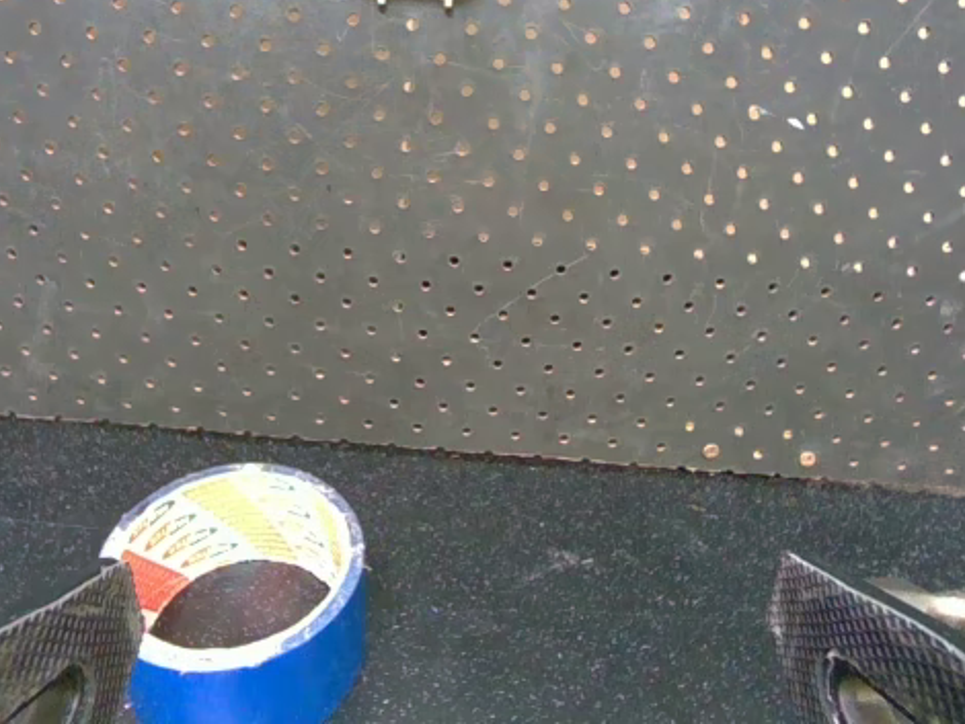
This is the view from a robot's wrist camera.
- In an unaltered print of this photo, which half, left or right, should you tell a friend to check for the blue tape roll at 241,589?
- Left.
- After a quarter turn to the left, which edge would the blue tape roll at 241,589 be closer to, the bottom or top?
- Bottom.
